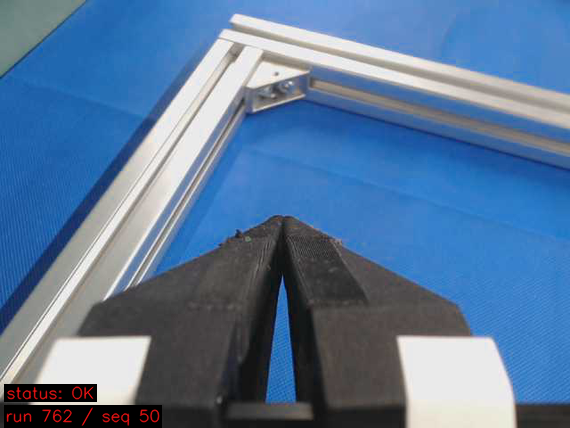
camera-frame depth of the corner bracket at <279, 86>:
31.9 centimeters
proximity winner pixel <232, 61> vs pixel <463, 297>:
pixel <463, 297>
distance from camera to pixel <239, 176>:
29.6 centimeters
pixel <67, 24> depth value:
37.3 centimeters
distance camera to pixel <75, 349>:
7.0 centimeters
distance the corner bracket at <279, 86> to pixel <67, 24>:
15.9 centimeters
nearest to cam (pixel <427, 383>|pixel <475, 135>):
pixel <427, 383>
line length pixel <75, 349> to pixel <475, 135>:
29.0 centimeters
